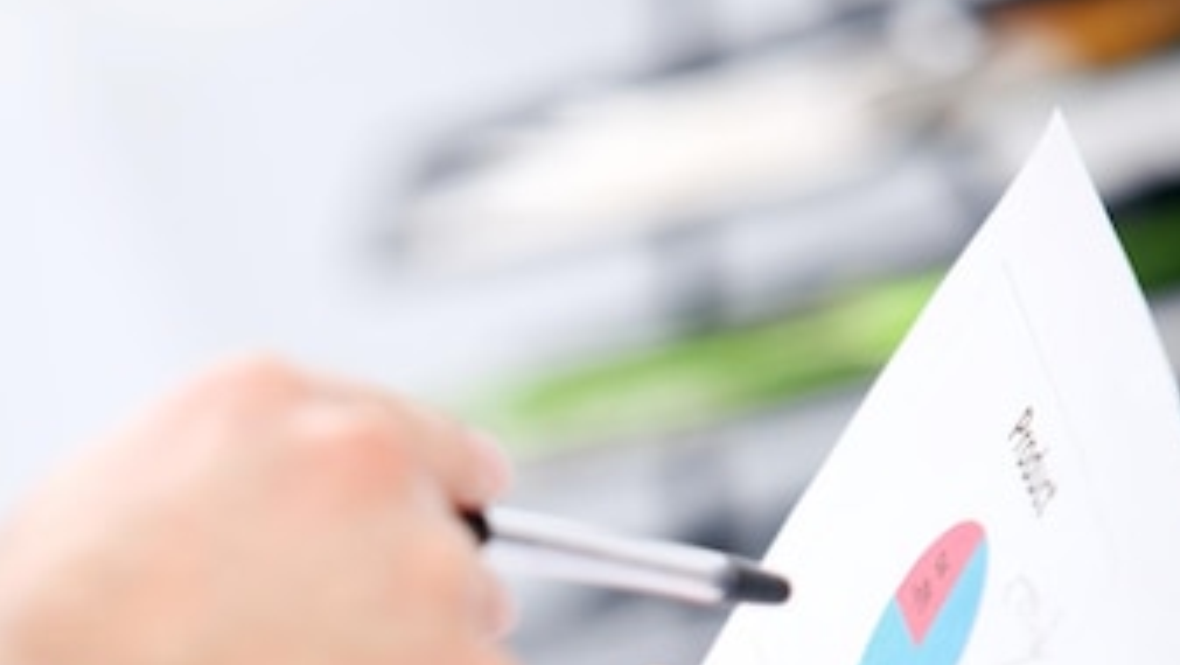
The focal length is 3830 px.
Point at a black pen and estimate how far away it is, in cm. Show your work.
Position in the image: (625, 558)
Endpoints: (463, 516), (789, 593)
Apparent size = √((789 - 463)² + (593 - 516)²) = 335 px
Physical size ≈ 6.5 cm
Depth = focal length · physical size / apparent size = 3830 · 6.5 / 335 = 74.3 cm
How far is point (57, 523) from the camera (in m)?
0.617
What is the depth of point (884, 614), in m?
0.755
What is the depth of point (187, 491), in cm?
61.7
